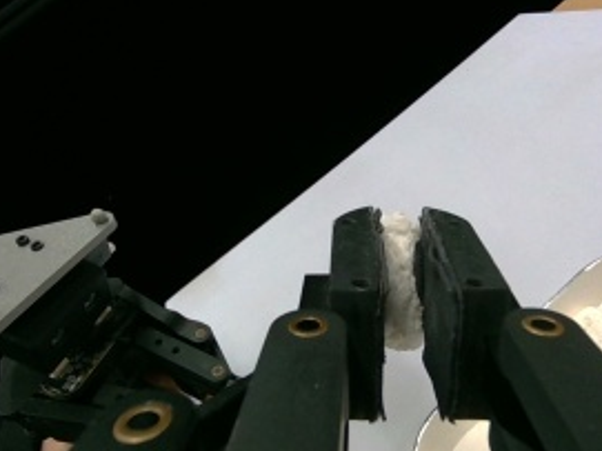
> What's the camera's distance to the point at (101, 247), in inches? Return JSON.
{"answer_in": 8.6}
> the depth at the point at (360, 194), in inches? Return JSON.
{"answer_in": 17.4}
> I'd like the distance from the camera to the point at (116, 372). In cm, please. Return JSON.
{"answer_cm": 23.1}
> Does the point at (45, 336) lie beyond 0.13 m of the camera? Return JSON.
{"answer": true}
